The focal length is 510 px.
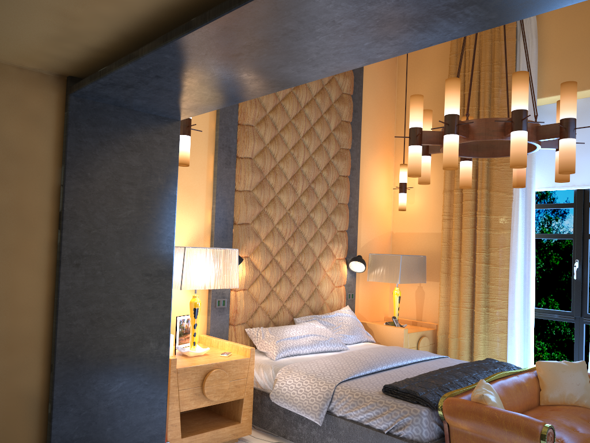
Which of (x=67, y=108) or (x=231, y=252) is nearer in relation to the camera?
(x=67, y=108)

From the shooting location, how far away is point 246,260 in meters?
4.52

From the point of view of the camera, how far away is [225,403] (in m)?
3.88

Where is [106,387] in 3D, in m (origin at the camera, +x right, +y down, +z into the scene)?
(-0.91, 0.75, 2.47)

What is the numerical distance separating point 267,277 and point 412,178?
91.4 inches

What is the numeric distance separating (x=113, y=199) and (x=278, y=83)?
1.02m

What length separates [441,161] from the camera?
572 centimetres

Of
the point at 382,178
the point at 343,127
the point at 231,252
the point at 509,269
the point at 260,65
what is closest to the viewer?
the point at 260,65

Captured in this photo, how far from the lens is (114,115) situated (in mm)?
2494

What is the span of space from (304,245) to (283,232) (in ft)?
0.99

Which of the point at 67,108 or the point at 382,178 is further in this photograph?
the point at 382,178

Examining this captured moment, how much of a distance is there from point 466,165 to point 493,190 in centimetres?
150

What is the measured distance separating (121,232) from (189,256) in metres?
1.05

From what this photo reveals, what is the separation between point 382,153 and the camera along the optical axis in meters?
6.02

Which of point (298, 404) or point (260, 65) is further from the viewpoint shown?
point (298, 404)

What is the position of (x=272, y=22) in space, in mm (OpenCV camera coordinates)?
(-65, -618, 1505)

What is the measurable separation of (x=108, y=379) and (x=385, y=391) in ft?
5.66

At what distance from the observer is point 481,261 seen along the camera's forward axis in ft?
16.7

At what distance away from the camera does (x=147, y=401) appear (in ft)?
8.59

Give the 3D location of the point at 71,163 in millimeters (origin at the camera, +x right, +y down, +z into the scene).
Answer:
(-1029, -316, 2354)

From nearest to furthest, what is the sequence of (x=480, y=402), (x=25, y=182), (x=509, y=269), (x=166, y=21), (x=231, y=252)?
1. (x=166, y=21)
2. (x=25, y=182)
3. (x=480, y=402)
4. (x=231, y=252)
5. (x=509, y=269)

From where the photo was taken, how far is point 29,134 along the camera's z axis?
2.27 m

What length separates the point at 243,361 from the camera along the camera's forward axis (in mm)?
3735
